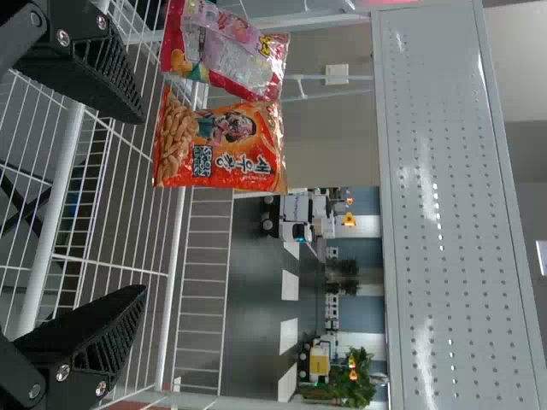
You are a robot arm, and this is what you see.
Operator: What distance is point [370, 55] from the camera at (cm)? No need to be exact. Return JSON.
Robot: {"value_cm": 176}
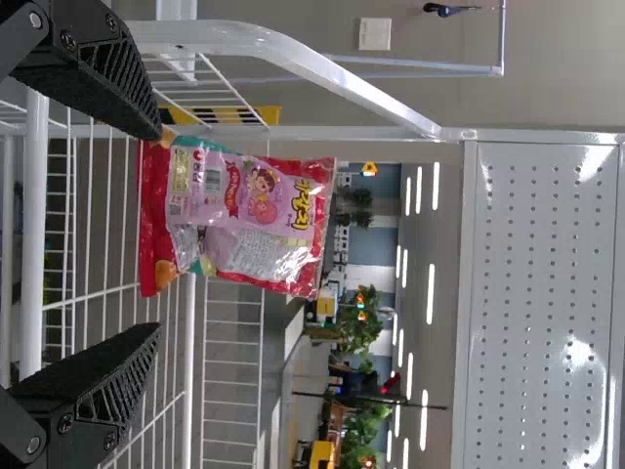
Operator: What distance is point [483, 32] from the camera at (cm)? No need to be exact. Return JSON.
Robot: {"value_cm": 140}
